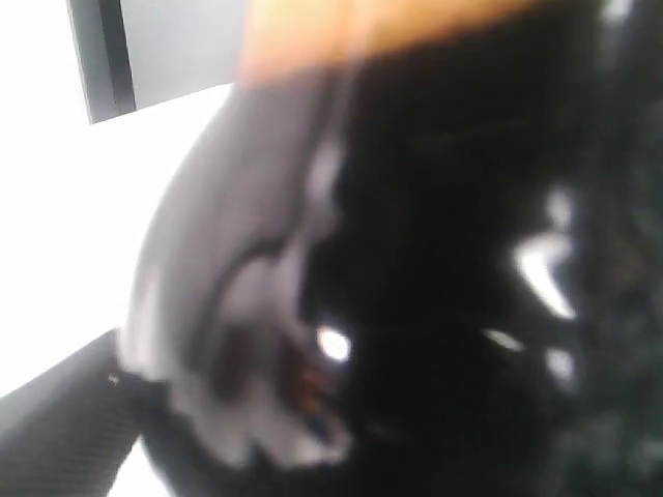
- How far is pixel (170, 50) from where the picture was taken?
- 101.1 centimetres
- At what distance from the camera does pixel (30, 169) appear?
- 46.0 centimetres
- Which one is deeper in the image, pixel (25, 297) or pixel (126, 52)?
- pixel (126, 52)
